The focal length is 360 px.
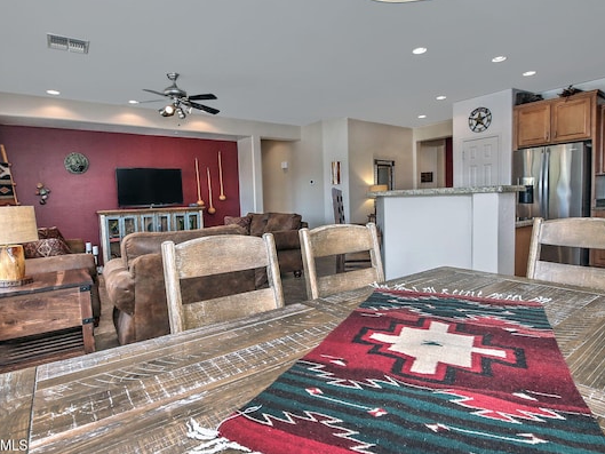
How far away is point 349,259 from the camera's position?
3.69m

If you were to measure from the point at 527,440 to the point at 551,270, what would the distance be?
124 cm

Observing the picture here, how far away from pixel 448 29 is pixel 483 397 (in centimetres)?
339

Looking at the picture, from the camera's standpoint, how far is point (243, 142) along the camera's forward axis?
725 cm

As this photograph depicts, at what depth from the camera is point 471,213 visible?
2590mm

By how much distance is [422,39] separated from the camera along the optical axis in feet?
10.9

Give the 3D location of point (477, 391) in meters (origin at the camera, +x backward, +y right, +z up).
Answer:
(-0.61, 0.30, -0.28)

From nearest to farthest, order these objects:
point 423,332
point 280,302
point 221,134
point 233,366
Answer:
point 233,366, point 423,332, point 280,302, point 221,134

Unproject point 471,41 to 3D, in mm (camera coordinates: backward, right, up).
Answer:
(-3395, 1637, 1792)

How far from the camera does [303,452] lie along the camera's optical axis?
47cm

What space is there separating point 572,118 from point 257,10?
4151 mm

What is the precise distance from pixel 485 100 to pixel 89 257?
5.55 meters

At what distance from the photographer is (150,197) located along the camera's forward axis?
255 inches

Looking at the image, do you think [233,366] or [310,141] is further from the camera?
[310,141]

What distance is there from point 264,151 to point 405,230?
5867 millimetres

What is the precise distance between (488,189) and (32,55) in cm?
436

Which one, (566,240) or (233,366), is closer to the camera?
(233,366)

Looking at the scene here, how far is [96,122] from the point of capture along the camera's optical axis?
5.43m

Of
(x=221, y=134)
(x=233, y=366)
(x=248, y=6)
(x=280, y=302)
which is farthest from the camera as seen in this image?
(x=221, y=134)

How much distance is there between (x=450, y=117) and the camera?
22.1 ft

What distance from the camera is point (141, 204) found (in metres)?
6.39

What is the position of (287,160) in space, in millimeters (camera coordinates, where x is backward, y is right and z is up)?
(-8010, -331, 1494)

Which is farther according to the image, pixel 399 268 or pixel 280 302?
pixel 399 268
